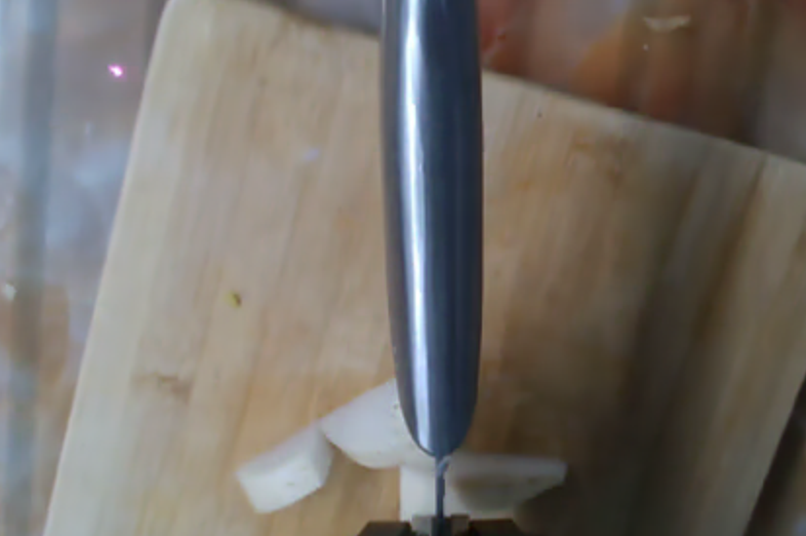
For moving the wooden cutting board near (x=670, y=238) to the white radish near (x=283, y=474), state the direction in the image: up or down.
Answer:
down
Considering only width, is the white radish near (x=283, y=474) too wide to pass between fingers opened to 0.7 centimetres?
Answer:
yep
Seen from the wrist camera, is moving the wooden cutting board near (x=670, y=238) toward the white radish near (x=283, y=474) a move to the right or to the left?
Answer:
left
